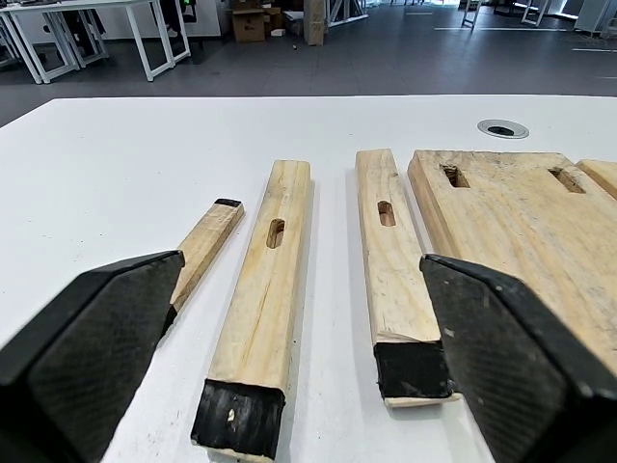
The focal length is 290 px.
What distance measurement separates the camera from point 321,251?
0.742 ft

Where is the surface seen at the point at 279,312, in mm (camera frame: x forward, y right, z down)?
(156, -17, 35)

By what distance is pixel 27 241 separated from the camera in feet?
0.771

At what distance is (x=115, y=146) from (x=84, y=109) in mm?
172

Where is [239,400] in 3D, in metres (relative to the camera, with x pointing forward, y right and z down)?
(0.126, -0.030, 0.066)

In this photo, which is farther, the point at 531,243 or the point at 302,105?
the point at 302,105

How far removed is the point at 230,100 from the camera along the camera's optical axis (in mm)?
469

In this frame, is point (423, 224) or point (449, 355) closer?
point (449, 355)

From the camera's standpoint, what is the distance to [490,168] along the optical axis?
0.258 m

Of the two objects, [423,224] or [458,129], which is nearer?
[423,224]

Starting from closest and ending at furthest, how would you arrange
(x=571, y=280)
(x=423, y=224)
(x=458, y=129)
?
(x=571, y=280) < (x=423, y=224) < (x=458, y=129)

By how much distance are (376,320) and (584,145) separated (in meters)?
0.383

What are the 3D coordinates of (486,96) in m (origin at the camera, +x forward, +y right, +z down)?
(0.456, 0.275, -0.234)

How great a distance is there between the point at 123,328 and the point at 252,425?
0.252ft

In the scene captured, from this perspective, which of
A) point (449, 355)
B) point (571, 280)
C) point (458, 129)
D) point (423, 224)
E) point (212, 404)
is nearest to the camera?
point (449, 355)

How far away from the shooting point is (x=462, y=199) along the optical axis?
0.223 metres

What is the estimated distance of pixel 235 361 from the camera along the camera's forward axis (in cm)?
13.6

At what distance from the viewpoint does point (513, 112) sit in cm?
41.4

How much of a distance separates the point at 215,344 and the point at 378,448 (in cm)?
10.0

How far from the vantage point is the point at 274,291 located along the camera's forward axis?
167 millimetres

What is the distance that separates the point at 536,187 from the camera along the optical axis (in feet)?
0.772

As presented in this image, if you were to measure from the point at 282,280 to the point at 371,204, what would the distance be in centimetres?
10.1

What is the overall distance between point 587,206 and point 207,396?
0.282 metres
